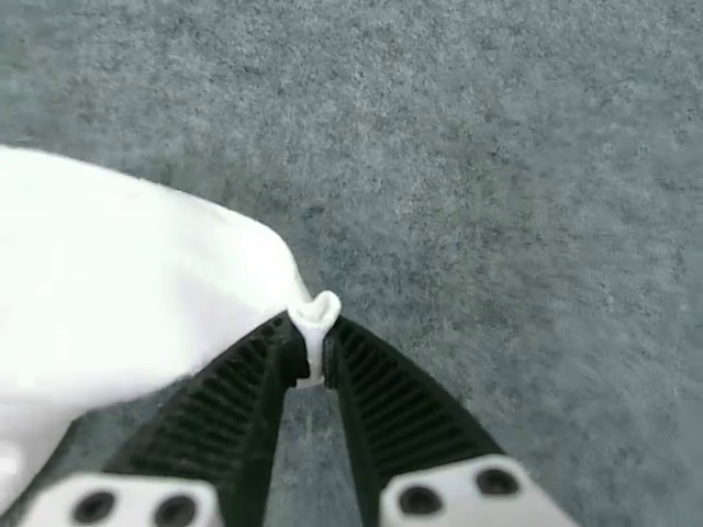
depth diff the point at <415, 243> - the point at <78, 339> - 54 mm.
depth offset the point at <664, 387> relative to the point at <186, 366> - 59 mm.
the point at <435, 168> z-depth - 204 mm.
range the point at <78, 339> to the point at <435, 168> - 141 mm.
